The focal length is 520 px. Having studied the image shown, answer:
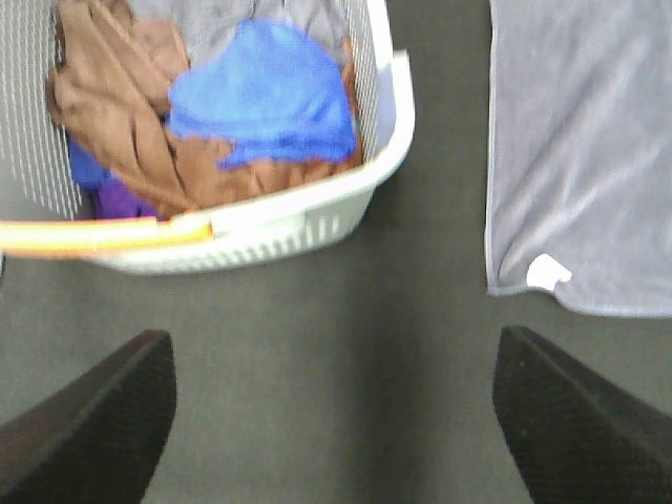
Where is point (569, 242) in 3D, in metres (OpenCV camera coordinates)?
(0.209, 0.011, 0.463)

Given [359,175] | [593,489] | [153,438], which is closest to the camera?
[593,489]

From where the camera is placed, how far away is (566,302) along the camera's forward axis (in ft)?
1.474

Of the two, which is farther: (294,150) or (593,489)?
(294,150)

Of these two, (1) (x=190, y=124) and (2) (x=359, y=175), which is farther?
(1) (x=190, y=124)

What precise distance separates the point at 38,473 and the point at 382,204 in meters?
0.419

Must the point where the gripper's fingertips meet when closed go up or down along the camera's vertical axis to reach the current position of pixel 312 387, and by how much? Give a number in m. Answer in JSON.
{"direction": "down", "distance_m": 0.101}

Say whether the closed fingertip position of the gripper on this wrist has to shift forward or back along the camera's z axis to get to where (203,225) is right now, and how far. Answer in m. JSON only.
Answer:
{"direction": "forward", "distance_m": 0.150}

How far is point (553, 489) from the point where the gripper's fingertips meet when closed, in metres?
0.050

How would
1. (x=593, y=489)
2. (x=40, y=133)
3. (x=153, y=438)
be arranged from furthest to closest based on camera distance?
(x=40, y=133) → (x=153, y=438) → (x=593, y=489)

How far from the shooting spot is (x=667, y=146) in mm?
490

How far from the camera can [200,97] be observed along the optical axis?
43.3 cm

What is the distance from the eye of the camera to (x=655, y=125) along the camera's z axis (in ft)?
1.627

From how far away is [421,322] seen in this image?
0.448 meters

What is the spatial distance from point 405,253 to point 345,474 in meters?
0.188

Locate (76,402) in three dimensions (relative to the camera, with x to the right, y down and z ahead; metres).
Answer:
(-0.042, 0.028, 0.084)

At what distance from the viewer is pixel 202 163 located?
39.9 centimetres

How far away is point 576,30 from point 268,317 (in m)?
0.414

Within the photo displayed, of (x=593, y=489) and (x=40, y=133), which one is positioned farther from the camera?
(x=40, y=133)

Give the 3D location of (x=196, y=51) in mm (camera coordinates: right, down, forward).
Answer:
(-119, -154, 453)

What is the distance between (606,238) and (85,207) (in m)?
0.453

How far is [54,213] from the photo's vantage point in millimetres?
384

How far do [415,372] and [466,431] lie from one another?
6.1cm

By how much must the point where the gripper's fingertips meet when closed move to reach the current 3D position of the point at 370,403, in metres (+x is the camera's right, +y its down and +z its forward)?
(0.030, 0.113, 0.310)

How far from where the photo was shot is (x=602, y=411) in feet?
0.269

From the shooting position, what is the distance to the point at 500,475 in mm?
418

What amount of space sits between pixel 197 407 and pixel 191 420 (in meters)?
0.011
